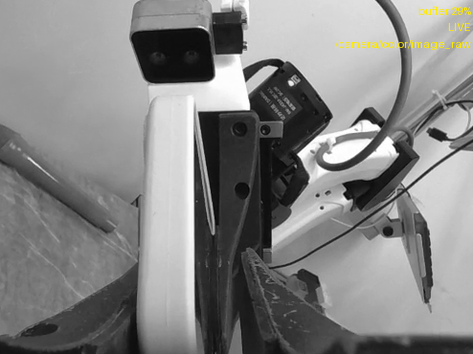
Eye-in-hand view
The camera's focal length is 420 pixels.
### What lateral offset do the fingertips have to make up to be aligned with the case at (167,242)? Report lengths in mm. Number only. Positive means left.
+5

